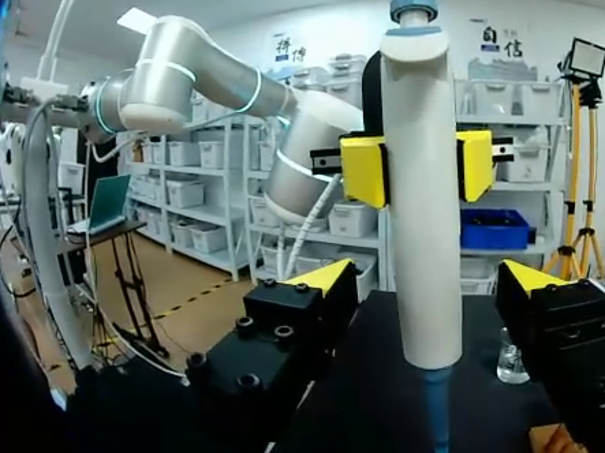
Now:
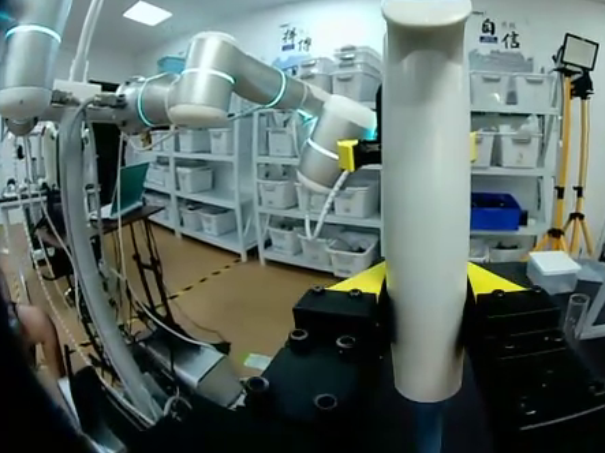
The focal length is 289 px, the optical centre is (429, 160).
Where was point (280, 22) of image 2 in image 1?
[274, 31]
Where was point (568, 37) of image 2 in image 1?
[577, 42]
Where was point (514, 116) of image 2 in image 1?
[520, 128]
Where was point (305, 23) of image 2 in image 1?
[300, 33]
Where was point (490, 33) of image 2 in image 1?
[492, 41]
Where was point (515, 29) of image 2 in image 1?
[517, 37]
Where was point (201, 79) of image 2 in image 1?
[155, 73]
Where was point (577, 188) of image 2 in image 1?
[586, 202]
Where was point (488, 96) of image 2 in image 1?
[491, 107]
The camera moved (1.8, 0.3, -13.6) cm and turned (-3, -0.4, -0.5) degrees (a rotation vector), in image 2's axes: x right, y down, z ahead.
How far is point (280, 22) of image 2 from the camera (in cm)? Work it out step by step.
In image 1: (274, 31)
Lens distortion: too large to triangulate
Depth by eye ~ 257.0 cm
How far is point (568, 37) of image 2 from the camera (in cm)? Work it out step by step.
In image 1: (577, 42)
Lens distortion: too large to triangulate
Depth by eye ~ 151.1 cm
